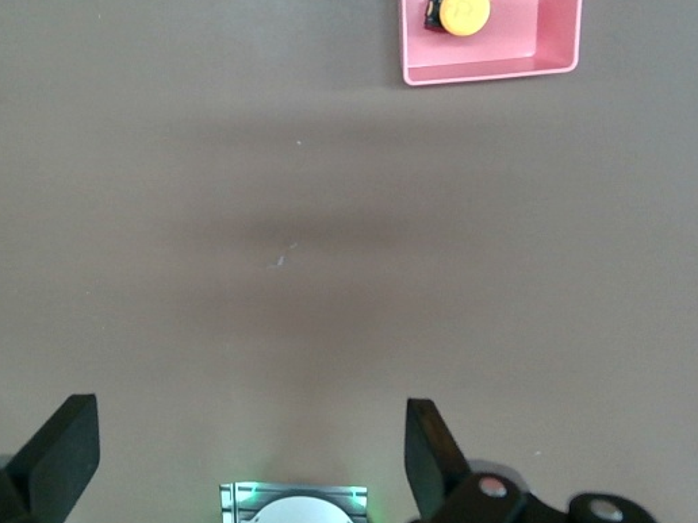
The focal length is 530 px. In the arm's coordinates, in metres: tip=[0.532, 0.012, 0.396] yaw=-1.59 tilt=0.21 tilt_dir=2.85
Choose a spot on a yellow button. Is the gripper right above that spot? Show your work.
Yellow button: at (464, 15)
Where the gripper would land: (299, 158)
Gap right in the image ≈ 0.135 m
Gap up in the image ≈ 0.134 m
Image right, in the arm's axes = (cos(yaw), sin(yaw)) = (cos(-1.59), sin(-1.59)) = (-0.019, -1.000)
Image up, in the arm's axes = (-sin(yaw), cos(yaw)) = (1.000, -0.019)
Move = gap right × image right + gap up × image up = 0.135 × (-0.019, -1.000) + 0.134 × (1.000, -0.019) = (0.131, -0.138) m
New position = tip + move = (0.532, 0.012) + (0.131, -0.138) = (0.663, -0.126) m
Length of the move = √(0.131² + (-0.138)²) = 0.190 m
Lined up (within 0.02 m)? 0.190 ≥ 0.02, so no
